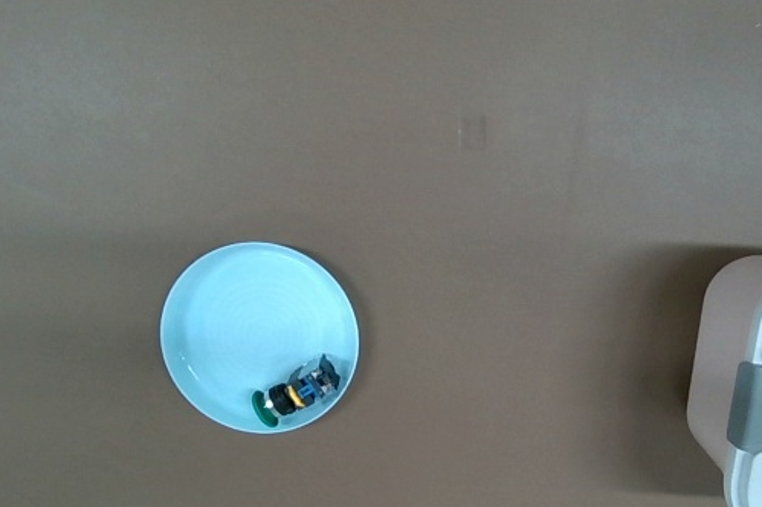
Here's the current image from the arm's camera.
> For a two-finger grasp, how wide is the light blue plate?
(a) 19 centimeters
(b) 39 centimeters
(a)
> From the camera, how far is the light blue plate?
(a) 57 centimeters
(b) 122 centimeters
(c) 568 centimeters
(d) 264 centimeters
(a)
